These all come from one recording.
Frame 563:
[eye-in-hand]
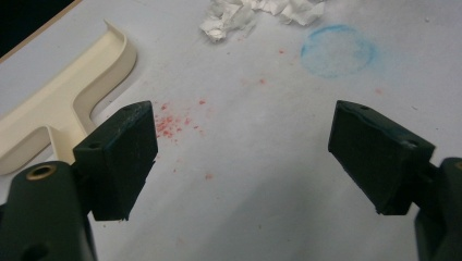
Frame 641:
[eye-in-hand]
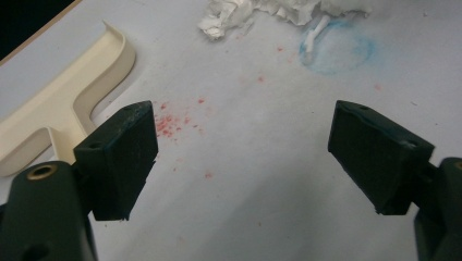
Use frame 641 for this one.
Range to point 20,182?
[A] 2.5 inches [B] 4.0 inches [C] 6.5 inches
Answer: [A]
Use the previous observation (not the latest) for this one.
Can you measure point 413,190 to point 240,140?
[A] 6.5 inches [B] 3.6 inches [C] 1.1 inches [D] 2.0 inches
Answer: [B]
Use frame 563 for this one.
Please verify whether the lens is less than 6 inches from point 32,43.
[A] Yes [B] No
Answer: [B]
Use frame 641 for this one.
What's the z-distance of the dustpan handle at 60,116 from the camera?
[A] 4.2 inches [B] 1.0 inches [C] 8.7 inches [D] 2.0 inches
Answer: [C]
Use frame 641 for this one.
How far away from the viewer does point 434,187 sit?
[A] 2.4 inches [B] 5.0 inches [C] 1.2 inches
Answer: [A]
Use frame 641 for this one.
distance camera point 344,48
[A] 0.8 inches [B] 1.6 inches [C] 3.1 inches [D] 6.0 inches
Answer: [D]
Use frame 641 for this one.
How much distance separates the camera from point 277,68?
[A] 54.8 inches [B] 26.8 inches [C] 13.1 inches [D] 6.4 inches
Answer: [D]
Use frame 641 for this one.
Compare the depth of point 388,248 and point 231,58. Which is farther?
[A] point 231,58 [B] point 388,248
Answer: [A]
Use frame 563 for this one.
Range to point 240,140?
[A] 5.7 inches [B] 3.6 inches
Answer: [A]
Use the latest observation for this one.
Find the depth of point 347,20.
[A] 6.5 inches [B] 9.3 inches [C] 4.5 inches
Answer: [A]
